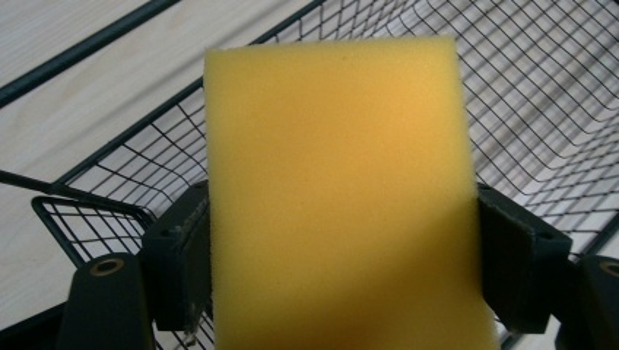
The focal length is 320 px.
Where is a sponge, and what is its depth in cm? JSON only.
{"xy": [336, 197], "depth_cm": 7.2}
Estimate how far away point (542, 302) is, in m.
0.064
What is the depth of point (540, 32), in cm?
22.6
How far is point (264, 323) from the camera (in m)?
0.069
